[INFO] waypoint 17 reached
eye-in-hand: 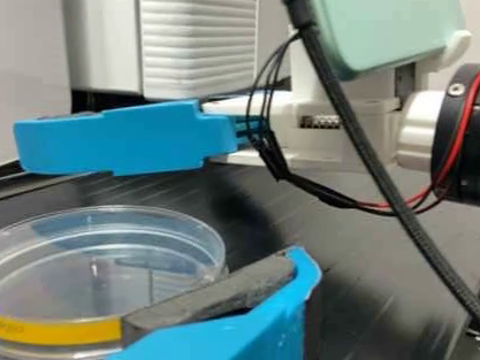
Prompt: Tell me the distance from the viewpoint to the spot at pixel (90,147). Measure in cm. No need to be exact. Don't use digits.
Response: twenty-five centimetres

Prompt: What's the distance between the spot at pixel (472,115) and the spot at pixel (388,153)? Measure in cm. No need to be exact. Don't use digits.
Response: four centimetres

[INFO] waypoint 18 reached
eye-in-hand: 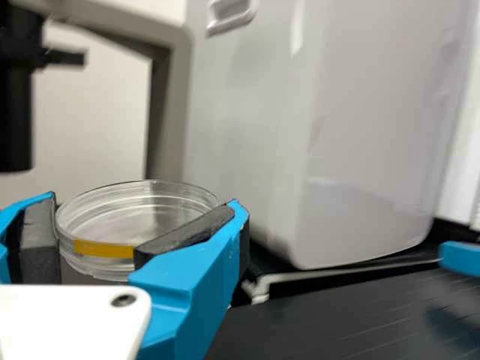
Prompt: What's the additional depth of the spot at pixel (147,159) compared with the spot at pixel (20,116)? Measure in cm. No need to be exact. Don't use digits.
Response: twelve centimetres

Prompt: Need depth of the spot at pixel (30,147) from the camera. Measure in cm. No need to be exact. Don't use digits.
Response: twenty-one centimetres

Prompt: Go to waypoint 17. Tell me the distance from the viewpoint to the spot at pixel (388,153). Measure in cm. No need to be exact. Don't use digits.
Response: twenty-one centimetres

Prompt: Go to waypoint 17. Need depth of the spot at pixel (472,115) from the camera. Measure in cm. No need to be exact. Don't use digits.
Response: eighteen centimetres

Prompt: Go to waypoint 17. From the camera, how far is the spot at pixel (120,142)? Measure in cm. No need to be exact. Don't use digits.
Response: twenty-five centimetres

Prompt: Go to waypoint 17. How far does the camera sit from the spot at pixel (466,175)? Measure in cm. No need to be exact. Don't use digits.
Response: nineteen centimetres

